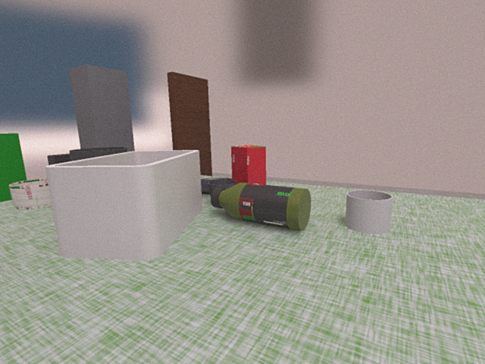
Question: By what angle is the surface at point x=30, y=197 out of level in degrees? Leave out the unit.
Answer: 88

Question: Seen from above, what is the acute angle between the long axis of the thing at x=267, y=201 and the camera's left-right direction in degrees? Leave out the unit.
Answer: 30

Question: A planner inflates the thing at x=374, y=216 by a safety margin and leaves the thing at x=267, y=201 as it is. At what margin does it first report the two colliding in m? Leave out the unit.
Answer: 0.05

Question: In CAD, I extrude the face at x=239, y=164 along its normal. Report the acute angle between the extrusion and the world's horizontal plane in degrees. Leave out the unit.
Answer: 0

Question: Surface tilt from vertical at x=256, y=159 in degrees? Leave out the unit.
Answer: 0

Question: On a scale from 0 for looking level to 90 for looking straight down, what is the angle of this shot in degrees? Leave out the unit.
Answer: 11

